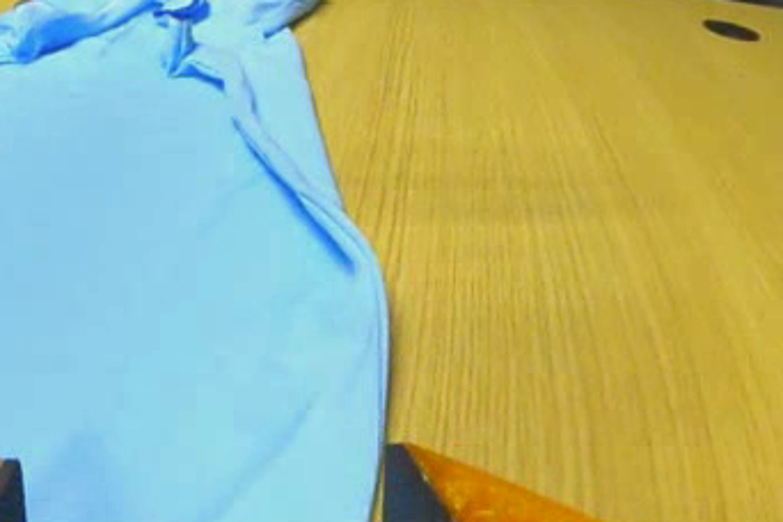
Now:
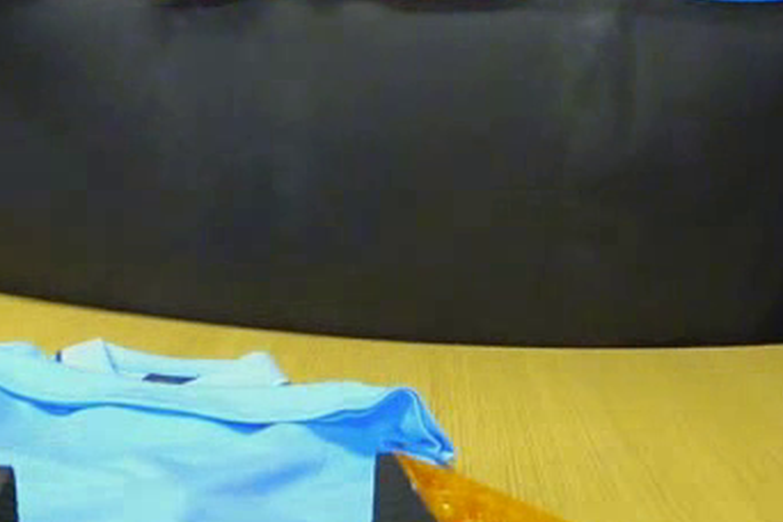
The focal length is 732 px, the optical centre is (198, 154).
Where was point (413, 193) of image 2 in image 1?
out of view
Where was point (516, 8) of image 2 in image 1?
out of view
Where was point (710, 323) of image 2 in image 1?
out of view
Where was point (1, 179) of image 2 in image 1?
out of view
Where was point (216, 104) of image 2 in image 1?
out of view
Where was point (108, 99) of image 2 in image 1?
out of view
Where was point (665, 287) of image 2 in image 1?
out of view
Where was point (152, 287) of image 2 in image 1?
out of view
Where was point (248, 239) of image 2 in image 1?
out of view
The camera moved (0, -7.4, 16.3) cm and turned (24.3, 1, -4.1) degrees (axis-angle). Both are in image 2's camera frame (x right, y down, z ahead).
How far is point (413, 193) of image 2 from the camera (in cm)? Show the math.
Match in image 1: out of view, so can't triangulate
Estimated depth ≈ 59.1 cm
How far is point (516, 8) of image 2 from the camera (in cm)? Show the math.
Match in image 1: out of view, so can't triangulate
Estimated depth ≈ 56.7 cm
